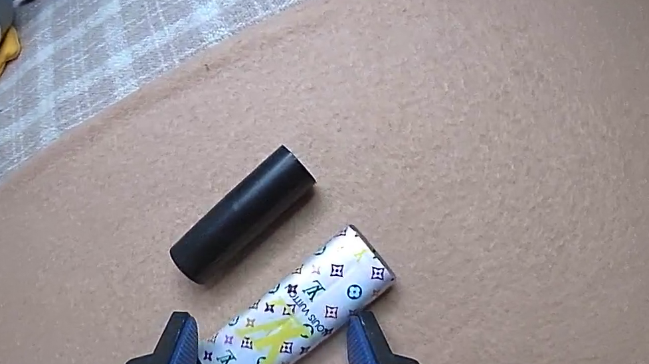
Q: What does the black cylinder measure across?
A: 1.6 centimeters
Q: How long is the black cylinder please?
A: 5.1 centimeters
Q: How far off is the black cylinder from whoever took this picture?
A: 12.7 centimeters
